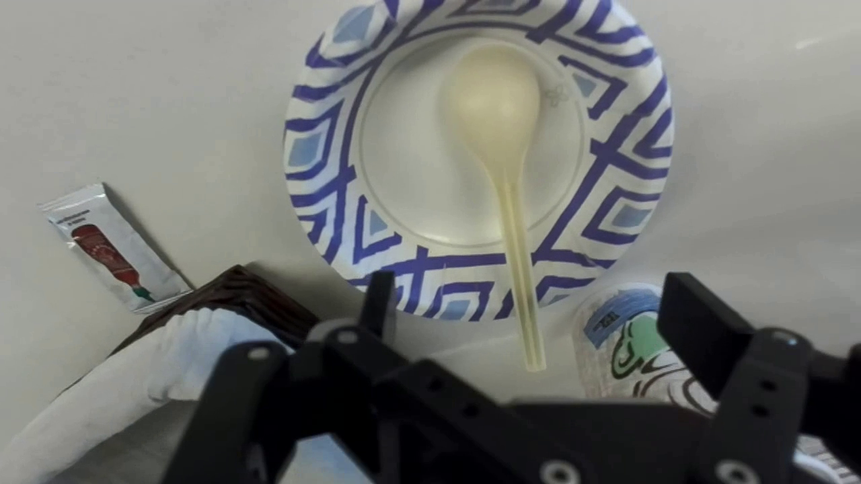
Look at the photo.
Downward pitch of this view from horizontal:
56 degrees
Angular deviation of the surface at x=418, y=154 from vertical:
88 degrees
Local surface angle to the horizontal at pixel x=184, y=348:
87 degrees
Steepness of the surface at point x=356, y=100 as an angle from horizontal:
65 degrees
